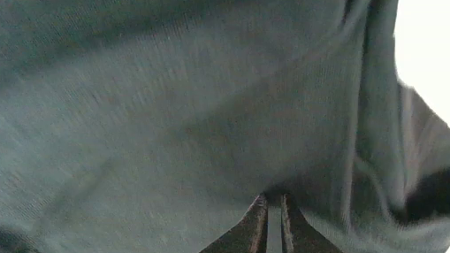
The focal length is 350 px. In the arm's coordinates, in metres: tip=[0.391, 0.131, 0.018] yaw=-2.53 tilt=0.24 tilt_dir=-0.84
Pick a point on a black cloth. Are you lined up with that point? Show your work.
Black cloth: at (179, 80)
Where the gripper would land: (273, 201)
Offset right in the picture ≈ -0.031 m
Offset up in the picture ≈ 0.056 m
Picture right, in the arm's axes = (cos(yaw), sin(yaw)) = (cos(-2.53), sin(-2.53)) = (-0.819, -0.574)
Picture up, in the arm's axes = (-sin(yaw), cos(yaw)) = (0.574, -0.819)
Move = offset right * picture right + offset up * picture up = -0.031 * (-0.819, -0.574) + 0.056 * (0.574, -0.819) = (0.058, -0.028) m
Target = tip + move = (0.391, 0.131) + (0.058, -0.028) = (0.449, 0.103) m
Distance to move = sqrt(0.058^2 + (-0.028)^2) = 0.064 m
Lined up (within 0.02 m)? 0.064 >= 0.02, so no
